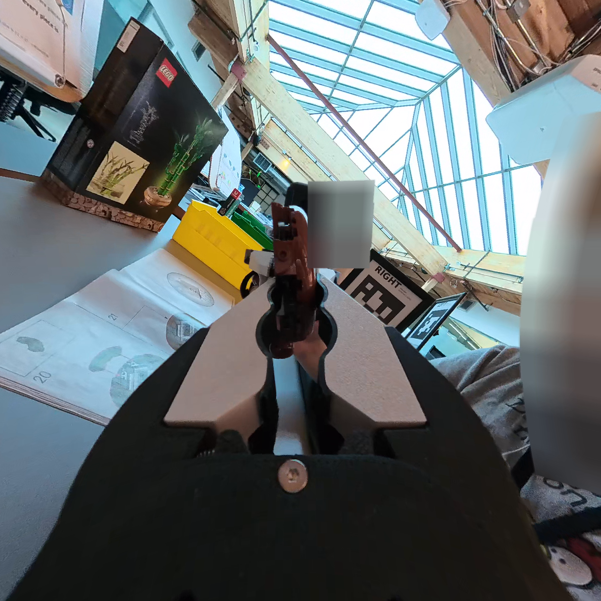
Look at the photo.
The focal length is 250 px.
Estimate how far from the lens the point at (x=23, y=486) is. 4.9 inches
Camera-to-point at (x=19, y=267) range? 8.9 inches
Depth estimate for the point at (x=289, y=197), please. 11.1 inches
